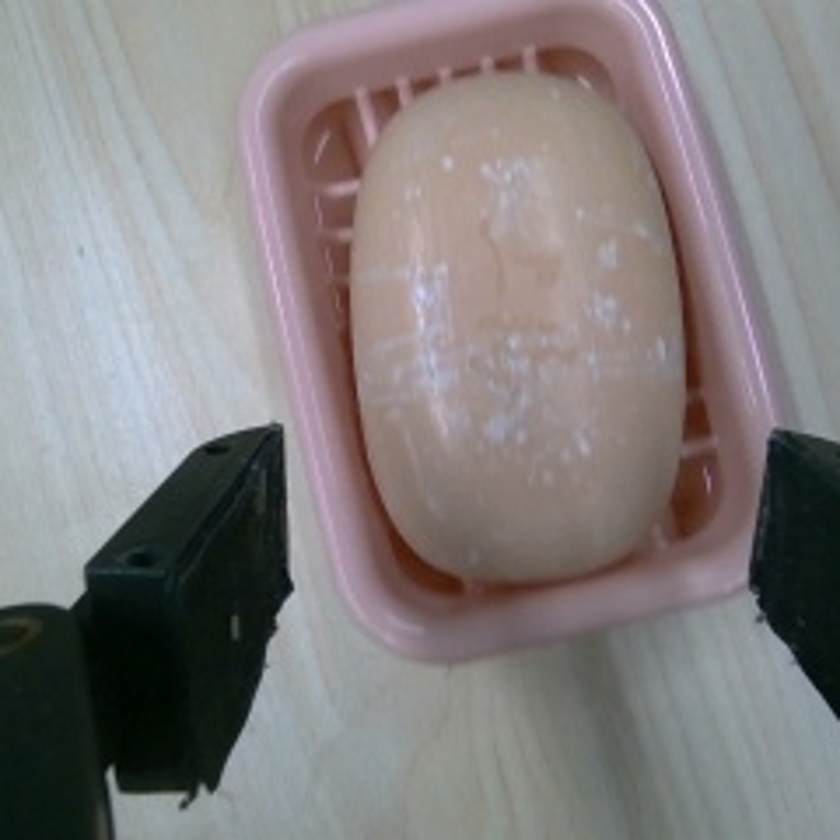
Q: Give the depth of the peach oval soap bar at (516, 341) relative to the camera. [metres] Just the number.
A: 0.125
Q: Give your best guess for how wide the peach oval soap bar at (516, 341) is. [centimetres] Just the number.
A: 5.7
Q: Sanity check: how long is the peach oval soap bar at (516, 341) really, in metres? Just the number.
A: 0.089
